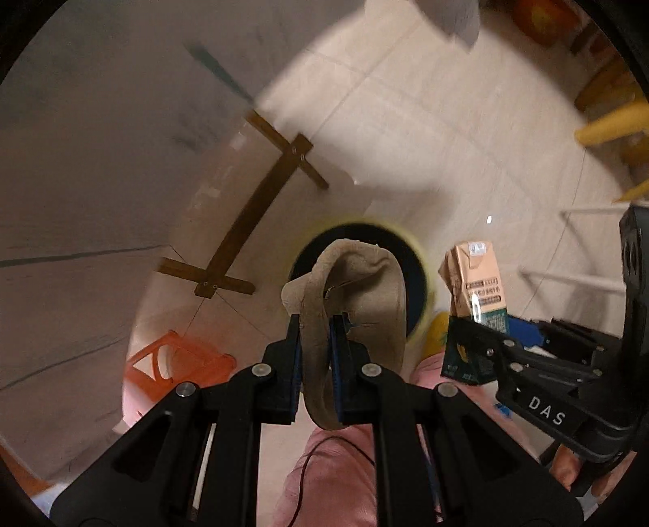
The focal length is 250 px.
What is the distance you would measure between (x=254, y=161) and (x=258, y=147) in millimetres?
49

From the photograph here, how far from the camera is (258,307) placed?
0.723 meters

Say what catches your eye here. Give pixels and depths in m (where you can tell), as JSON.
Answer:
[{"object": "round bin", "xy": [418, 280]}, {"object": "brown pulp cup carrier", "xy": [357, 292], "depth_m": 0.156}, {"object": "orange stool", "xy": [179, 361], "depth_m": 0.767}, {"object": "carton", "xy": [475, 300]}]

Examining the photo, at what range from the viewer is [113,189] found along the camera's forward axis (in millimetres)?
70

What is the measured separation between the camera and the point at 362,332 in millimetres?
148

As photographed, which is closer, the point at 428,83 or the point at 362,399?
the point at 362,399

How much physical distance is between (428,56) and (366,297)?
90.1 cm

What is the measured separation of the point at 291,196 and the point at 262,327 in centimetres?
39.5

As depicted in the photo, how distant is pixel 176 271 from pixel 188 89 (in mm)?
474

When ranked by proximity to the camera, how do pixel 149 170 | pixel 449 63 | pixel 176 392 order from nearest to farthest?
pixel 176 392 → pixel 149 170 → pixel 449 63

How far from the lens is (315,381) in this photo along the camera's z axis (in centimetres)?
9.9

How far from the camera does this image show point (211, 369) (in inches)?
25.62

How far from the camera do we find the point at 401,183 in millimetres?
630

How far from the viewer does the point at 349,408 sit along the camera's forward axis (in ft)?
0.202

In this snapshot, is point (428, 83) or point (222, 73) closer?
point (222, 73)

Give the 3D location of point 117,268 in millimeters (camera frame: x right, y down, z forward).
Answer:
(-97, 6, 93)

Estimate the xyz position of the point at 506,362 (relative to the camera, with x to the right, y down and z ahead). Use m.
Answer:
(0.115, 0.065, 0.110)

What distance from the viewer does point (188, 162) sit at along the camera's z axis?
100mm
